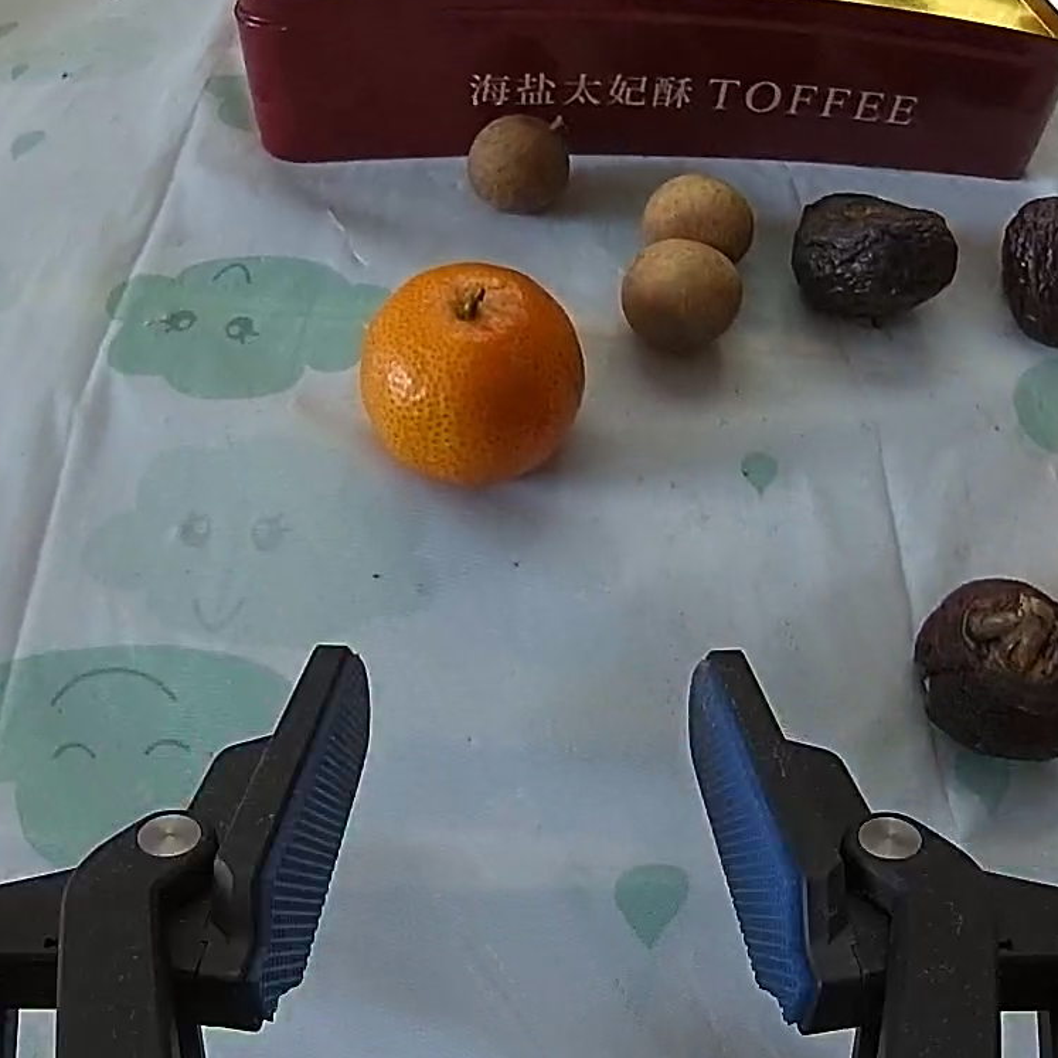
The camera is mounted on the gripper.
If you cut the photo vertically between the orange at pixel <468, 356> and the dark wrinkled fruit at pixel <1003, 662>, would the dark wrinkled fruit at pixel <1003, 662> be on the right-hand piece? yes
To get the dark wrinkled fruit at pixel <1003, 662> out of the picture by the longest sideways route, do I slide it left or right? left
